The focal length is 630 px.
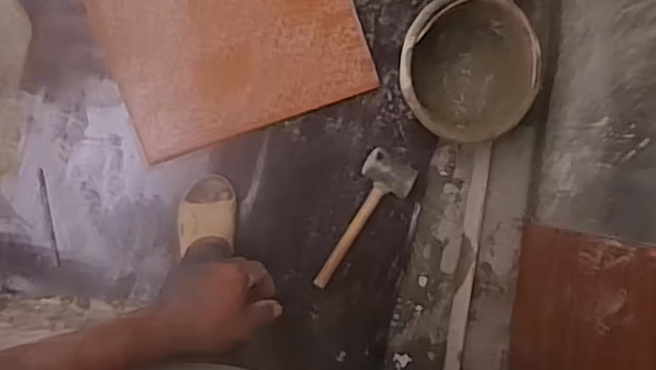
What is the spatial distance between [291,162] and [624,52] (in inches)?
26.29

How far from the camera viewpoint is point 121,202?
4.213 feet

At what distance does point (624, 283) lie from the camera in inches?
39.38

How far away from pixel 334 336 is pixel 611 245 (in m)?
0.59

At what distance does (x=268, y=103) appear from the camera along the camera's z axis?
1.29 meters

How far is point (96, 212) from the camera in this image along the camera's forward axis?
1.28 meters

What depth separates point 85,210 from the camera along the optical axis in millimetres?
1276

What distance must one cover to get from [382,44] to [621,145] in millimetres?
528

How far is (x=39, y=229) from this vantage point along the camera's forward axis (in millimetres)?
1266

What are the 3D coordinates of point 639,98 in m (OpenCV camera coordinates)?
(0.522, -0.144, 1.028)

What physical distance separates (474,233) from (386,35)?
1.534 ft

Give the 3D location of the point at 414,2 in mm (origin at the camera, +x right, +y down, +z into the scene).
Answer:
(183, -384, 1328)

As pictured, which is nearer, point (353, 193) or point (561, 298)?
point (561, 298)

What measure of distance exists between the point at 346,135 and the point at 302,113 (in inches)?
3.98

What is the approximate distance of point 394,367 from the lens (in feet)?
4.43

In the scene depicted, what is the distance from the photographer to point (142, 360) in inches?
18.90

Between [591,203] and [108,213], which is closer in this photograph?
[591,203]

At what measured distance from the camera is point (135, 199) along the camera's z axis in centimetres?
128.8

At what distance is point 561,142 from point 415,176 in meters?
0.31

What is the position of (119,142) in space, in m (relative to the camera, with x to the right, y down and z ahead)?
(-0.411, -0.083, 1.273)
